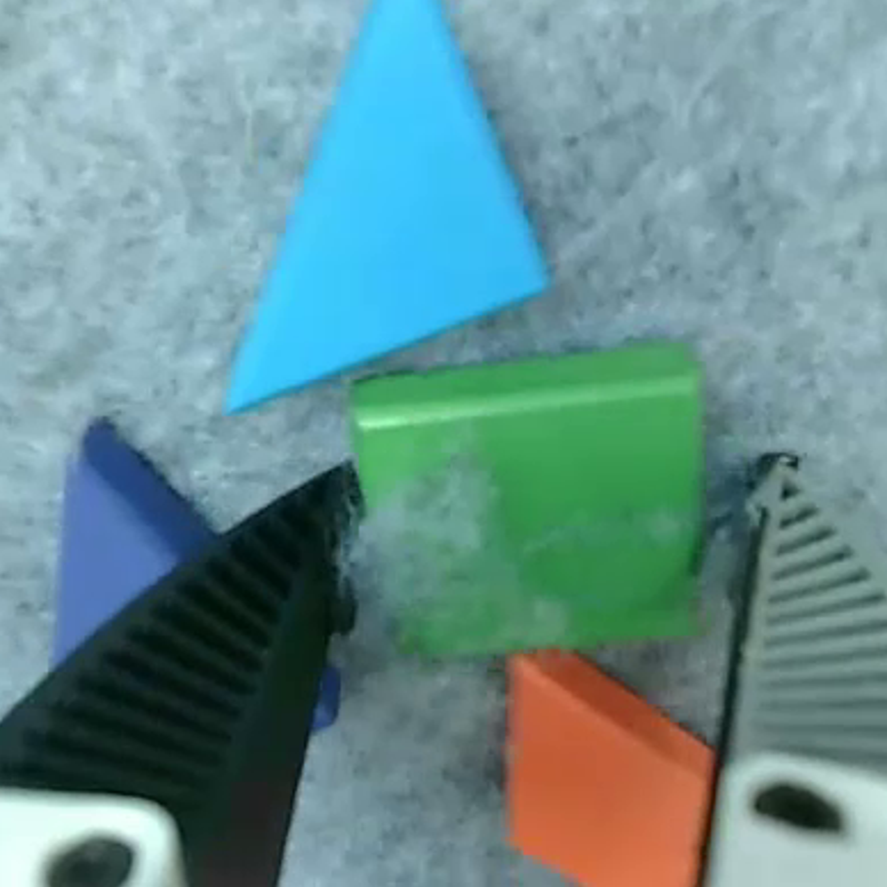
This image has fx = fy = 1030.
[request] Pushing the small blue triangle at [410, 241] over toward the green square block at [574, 549]: left or right, camera view?
[reply] Right.
[request] If your eyes travel down the frame, which of the green square block at [574, 549] or the small blue triangle at [410, 241] is the final one they meet?
[reply] The green square block.
[request] Which side of the green square block at [574, 549], right or left in the camera view, faces away from the small blue triangle at [410, 241]?
[reply] Right.
